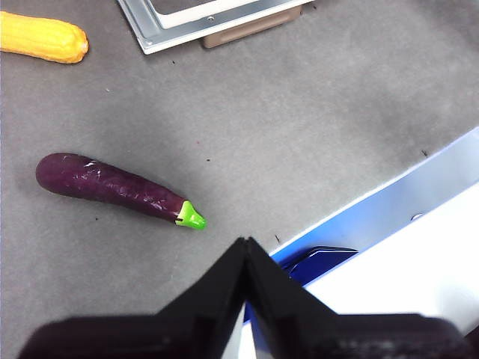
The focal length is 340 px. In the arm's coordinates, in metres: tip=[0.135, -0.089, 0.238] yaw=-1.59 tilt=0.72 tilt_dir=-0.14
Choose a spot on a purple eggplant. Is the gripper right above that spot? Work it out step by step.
Purple eggplant: pixel (113, 186)
Going straight down, the gripper lands at: (221, 290)
Offset right in the picture ~ -0.105 m
Offset up in the picture ~ 0.091 m
Picture right, in the arm's axes = (cos(yaw), sin(yaw)) = (cos(-1.59), sin(-1.59)) = (-0.019, -1.000)
Picture up, in the arm's axes = (-sin(yaw), cos(yaw)) = (1.000, -0.019)
Move = offset right * picture right + offset up * picture up = -0.105 * (-0.019, -1.000) + 0.091 * (1.000, -0.019) = (0.093, 0.103) m
Goal = tip + move = (0.135, -0.089) + (0.093, 0.103) = (0.228, 0.014) m
Distance to move = sqrt(0.093**2 + 0.103**2) = 0.139 m
Lined up (within 0.02 m)? 0.139 >= 0.02, so no
